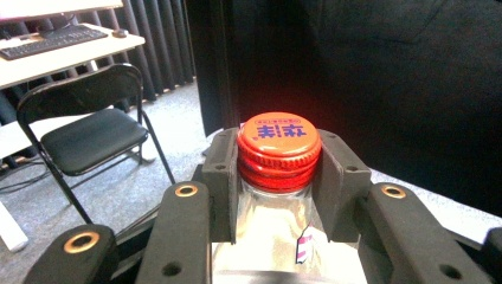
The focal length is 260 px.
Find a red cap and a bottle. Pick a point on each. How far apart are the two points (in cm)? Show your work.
Red cap: at (277, 139), depth ≈ 9.1 cm
Bottle: at (280, 234), depth ≈ 9.5 cm
Offset across the image ≈ 3.6 cm
Depth offset = 9.5 - 9.1 = 0.4 cm
Total distance = √(offset across the image² + depth offset²) = √(3.6² + 0.4²) = 3.6 cm
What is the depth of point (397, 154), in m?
1.19
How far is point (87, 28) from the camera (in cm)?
137.2
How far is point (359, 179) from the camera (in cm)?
7.5
